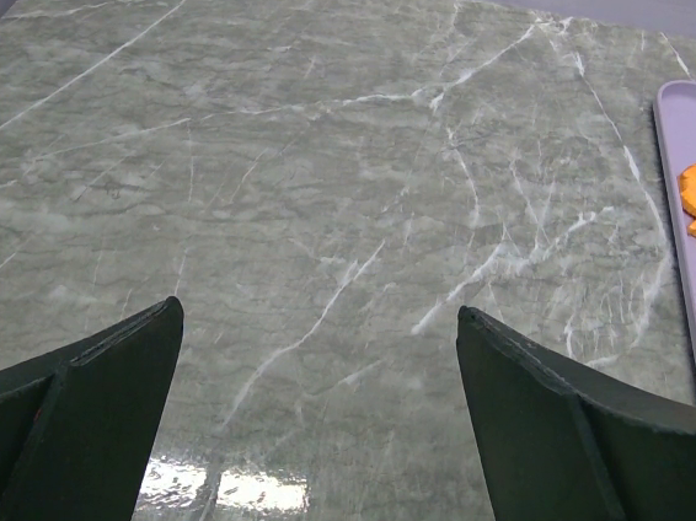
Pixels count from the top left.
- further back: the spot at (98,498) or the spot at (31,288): the spot at (31,288)
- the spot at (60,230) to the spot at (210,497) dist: 6.3 in
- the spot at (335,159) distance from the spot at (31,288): 7.2 in
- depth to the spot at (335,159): 12.0 in
